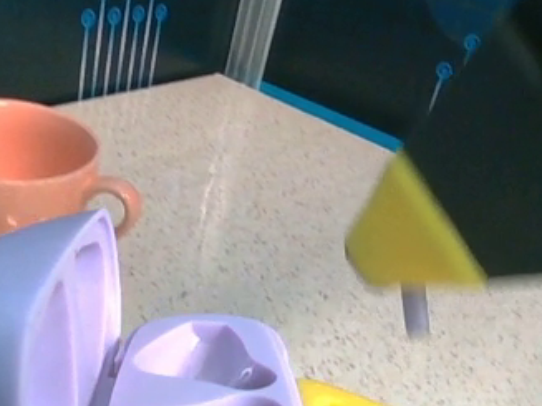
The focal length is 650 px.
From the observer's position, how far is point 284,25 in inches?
33.60

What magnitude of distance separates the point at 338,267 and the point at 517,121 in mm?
369

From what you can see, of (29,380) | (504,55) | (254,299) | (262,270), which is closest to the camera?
(29,380)

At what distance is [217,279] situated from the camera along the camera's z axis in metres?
0.448

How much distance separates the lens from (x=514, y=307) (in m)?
0.513

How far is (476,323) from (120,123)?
1.227 ft

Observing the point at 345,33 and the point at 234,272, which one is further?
the point at 345,33

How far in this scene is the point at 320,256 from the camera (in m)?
0.510

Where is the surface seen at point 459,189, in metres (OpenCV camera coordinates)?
(0.041, -0.003, 0.146)

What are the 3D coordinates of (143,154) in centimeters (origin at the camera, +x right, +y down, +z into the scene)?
(-11.8, -4.4, 58.5)

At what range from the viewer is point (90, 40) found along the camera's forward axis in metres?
0.649

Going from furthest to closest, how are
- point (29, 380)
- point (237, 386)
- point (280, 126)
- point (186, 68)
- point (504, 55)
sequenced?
point (186, 68) → point (280, 126) → point (504, 55) → point (237, 386) → point (29, 380)

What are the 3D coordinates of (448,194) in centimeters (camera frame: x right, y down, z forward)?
(3.9, -0.2, 14.8)

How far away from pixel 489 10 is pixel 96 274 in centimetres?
72.1

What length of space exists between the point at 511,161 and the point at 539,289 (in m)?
0.448

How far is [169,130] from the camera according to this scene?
64.9 cm

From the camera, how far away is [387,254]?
0.166m

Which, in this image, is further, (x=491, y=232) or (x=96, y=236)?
(x=491, y=232)

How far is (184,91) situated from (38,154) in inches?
13.35

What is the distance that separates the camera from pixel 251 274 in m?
0.463

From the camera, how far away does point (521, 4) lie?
138 millimetres

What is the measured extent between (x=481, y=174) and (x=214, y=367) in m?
0.086

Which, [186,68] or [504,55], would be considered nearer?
[504,55]
